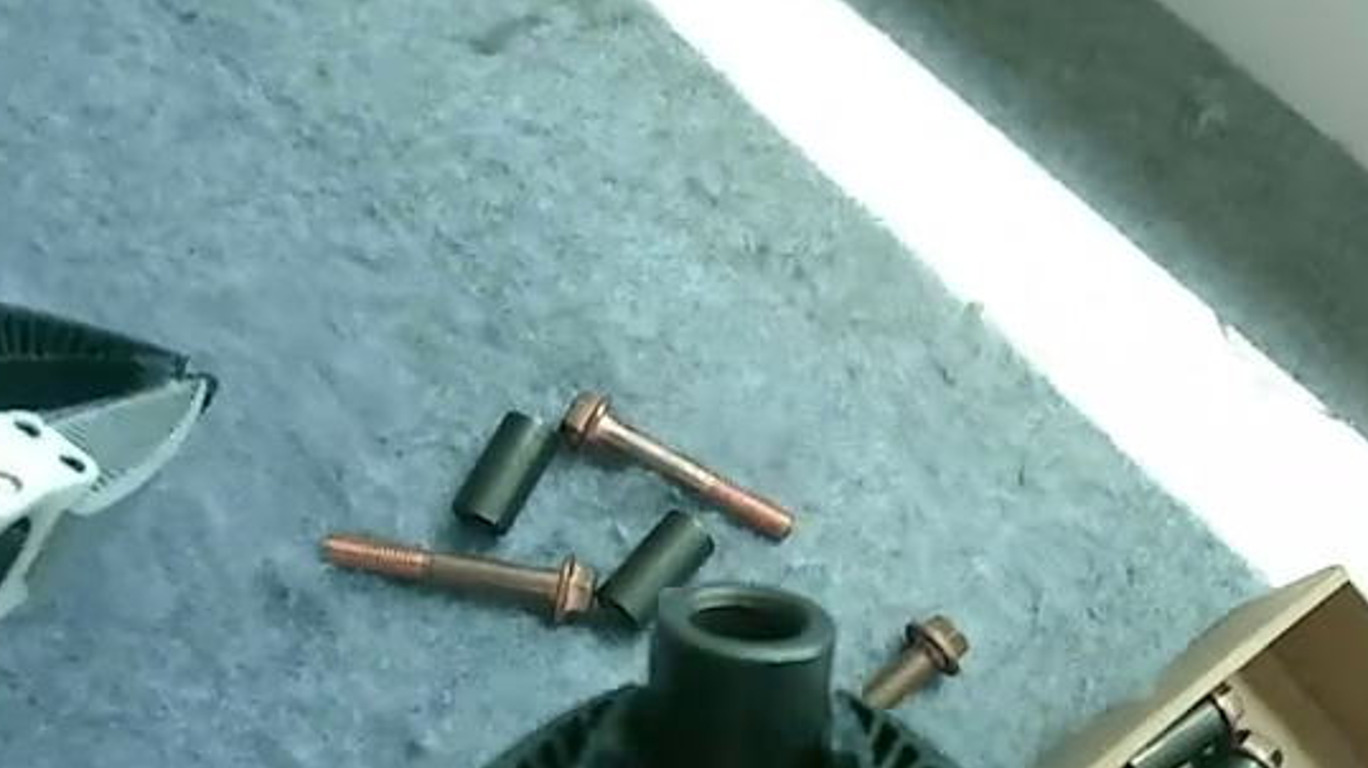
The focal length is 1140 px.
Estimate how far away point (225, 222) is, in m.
0.35
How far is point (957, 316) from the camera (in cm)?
39.3
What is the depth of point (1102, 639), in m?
0.36
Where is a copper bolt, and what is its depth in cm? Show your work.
Position in the image: (591, 423)
Edge pixels: (568, 410), (791, 522)
Apparent size = sqrt((791 - 568)^2 + (522 - 410)^2) = 250 px
Physical size: about 7.4 cm
Distance = focal length * physical size / apparent size = 1140 * 7.4 / 250 = 33.7 cm
